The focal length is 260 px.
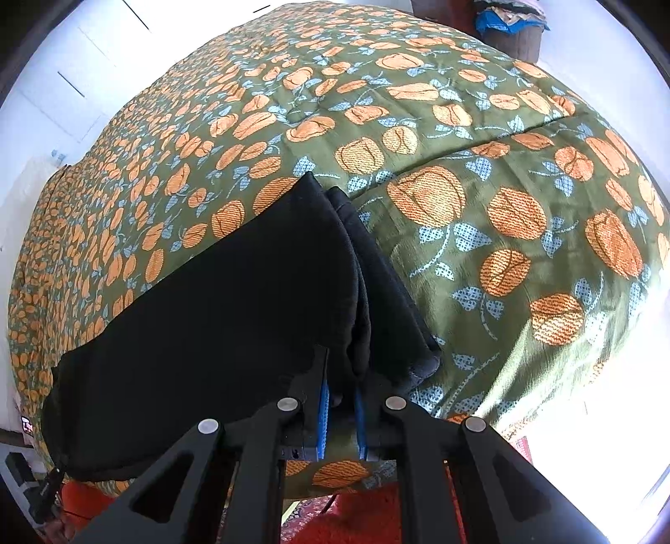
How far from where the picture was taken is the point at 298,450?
6.2cm

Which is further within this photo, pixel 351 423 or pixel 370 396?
pixel 351 423

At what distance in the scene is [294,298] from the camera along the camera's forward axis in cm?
13.0

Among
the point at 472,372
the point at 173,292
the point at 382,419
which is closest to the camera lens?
the point at 382,419

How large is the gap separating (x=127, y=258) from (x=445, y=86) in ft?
1.330

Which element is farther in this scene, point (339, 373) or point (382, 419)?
point (339, 373)

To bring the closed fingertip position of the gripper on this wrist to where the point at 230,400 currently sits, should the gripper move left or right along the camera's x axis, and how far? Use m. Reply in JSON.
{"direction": "left", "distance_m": 0.060}

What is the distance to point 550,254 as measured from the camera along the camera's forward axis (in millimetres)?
101

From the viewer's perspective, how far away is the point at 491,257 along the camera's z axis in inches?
4.58

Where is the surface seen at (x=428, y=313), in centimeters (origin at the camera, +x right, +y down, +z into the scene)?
(4.4, 1.3, 12.2)

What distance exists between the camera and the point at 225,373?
129 mm

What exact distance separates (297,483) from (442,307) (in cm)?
12.3

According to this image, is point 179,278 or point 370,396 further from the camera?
point 179,278

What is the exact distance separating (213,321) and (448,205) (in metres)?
0.156

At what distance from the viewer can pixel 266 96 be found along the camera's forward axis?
26.5 centimetres

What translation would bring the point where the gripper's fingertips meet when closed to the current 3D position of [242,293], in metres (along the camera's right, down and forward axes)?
(-0.057, -0.033, 0.013)

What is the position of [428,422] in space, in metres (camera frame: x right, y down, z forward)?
(0.026, 0.040, 0.066)

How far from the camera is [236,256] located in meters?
0.154

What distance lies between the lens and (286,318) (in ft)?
0.421

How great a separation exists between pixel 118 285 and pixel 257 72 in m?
0.395

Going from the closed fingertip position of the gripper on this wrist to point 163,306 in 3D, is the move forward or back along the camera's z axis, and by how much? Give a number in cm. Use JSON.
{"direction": "forward", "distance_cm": 3.7}

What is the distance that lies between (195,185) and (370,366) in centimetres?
25.7

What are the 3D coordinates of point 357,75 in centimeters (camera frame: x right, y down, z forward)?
(2.0, -23.5, 21.4)

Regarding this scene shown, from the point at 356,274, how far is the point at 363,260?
1.2 cm

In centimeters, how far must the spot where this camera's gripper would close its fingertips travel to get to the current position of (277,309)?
4.2

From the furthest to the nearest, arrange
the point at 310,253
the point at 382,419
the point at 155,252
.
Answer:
the point at 155,252 > the point at 310,253 > the point at 382,419

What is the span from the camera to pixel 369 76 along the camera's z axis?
0.206 metres
